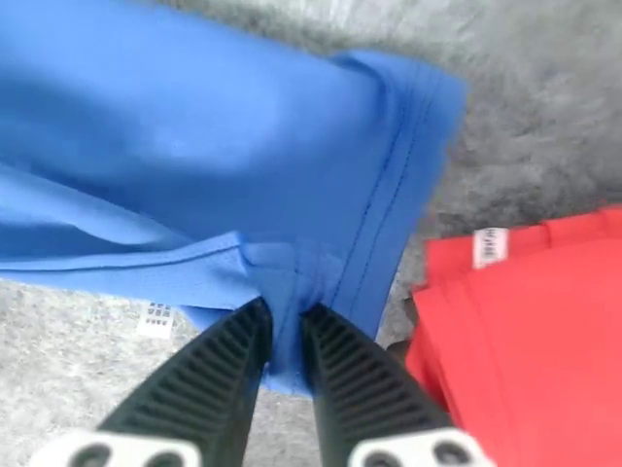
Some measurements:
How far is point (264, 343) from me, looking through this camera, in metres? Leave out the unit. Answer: 0.120
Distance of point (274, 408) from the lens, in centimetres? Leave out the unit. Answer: 22.6
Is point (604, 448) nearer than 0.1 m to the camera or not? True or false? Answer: False.
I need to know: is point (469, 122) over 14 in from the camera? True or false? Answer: False.
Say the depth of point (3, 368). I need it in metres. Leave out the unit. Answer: 0.221
